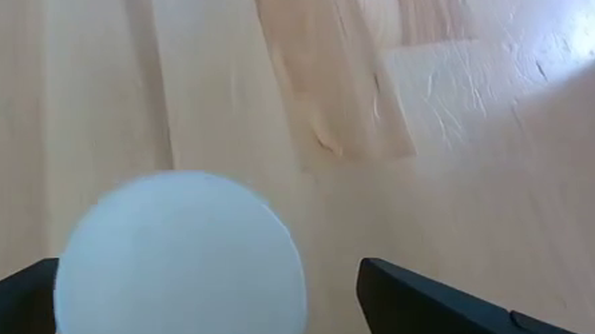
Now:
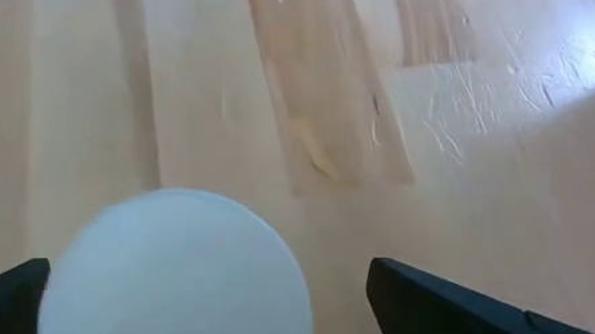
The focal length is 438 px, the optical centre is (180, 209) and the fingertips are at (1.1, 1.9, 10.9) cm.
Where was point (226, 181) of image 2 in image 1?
[235, 160]
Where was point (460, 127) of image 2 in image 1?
[458, 103]
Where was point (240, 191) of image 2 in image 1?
[248, 170]
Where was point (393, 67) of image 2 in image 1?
[393, 47]
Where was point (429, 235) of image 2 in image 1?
[430, 208]
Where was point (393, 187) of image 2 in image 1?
[394, 163]
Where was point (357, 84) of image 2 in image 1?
[358, 64]
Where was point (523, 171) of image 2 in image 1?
[519, 144]
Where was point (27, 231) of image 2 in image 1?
[46, 217]
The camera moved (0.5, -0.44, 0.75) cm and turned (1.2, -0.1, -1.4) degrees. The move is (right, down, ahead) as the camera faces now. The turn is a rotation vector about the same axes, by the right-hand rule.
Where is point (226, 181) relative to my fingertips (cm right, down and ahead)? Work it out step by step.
In image 1: (235, 160)
Lens distortion: small
With the camera's turn undone = (235, 160) rotated by (-1.2, 0.1, 1.4) degrees = (237, 171)
Disparity in x = 237 - 226 = 11 px
Pixels from centre = 237 - 180 = 57 px
Depth = (focal length × move right - pixels from centre × move ahead) / disparity = (438 × 0.5 - 57 × 0.75) / 11 = (219 - 42.75) / 11 = 176.25 / 11 = 16.0 cm
Right of the camera = (x - centre x) × depth / focal length = (226 - 180) × 16.0 / 438 = 1.7 cm
Down from the camera = (y - centre y) × depth / focal length = (181 - 209) × 16.0 / 438 = -1.0 cm
From the fingertips = (right, down, depth) - fingertips = (1.7, -1.0, 16.0) - (1.1, 1.9, 10.9) = (0.6, -2.9, 5.1) cm
Between the fingers? no
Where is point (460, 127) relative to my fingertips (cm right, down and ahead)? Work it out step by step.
In image 1: (458, 103)
Lens distortion: small
With the camera's turn undone = (458, 103) rotated by (-1.2, 0.1, 1.4) degrees = (460, 119)
Disparity in y = 119 - 127 = -8 px, too small to triangulate
Estimated depth ≈ 16.3 cm
Right of the camera ≈ 10.6 cm
Down from the camera ≈ -3.1 cm
From the fingertips = (right, down, depth) - fingertips = (10.6, -3.1, 16.3) - (1.1, 1.9, 10.9) = (9.5, -5.0, 5.4) cm
Between the fingers? no
